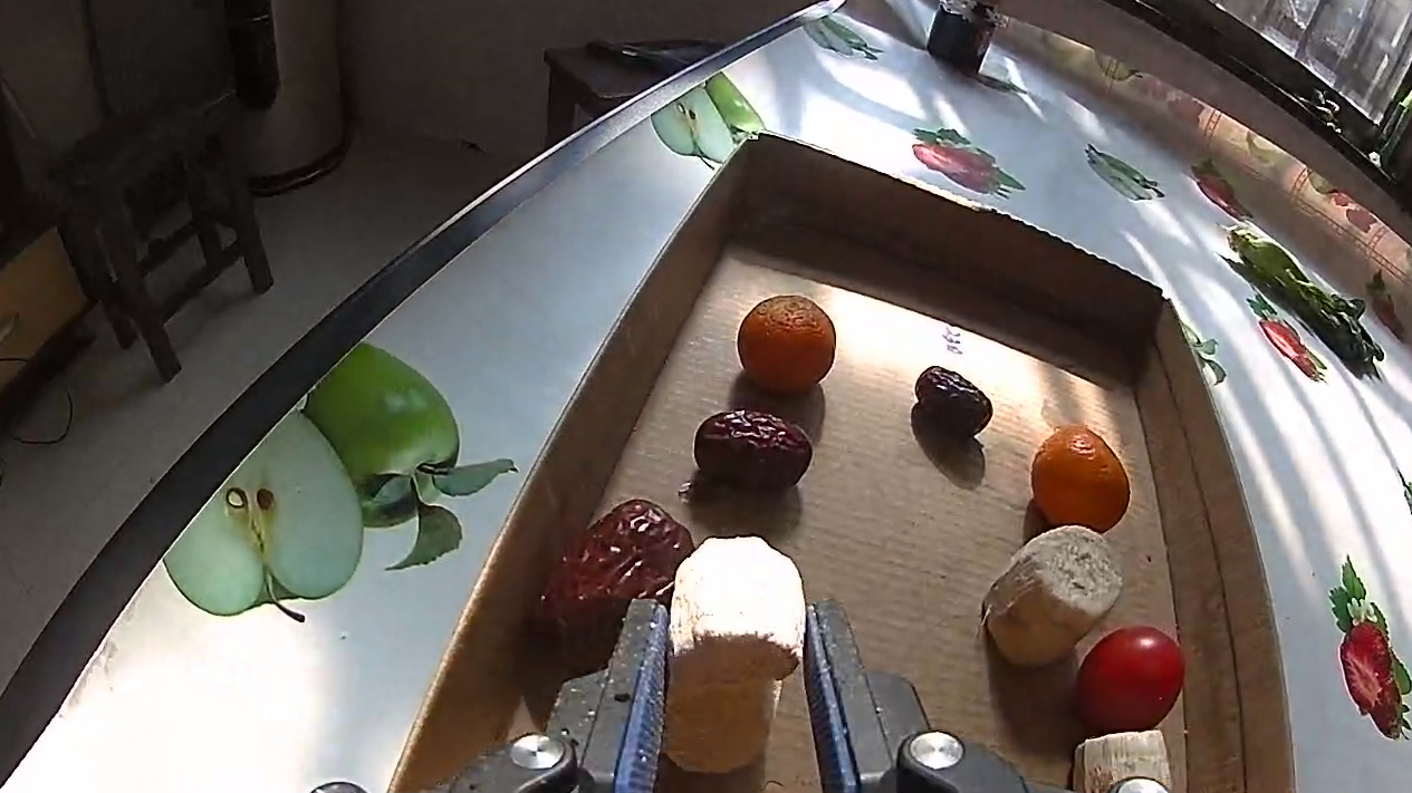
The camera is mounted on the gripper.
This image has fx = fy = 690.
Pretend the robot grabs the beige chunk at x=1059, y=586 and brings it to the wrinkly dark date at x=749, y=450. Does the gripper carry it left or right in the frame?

Left.

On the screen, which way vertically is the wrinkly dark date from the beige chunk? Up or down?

Up.

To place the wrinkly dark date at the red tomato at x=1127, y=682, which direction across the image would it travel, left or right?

Right.

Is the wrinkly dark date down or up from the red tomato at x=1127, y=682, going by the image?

Up.

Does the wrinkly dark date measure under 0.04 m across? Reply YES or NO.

YES.

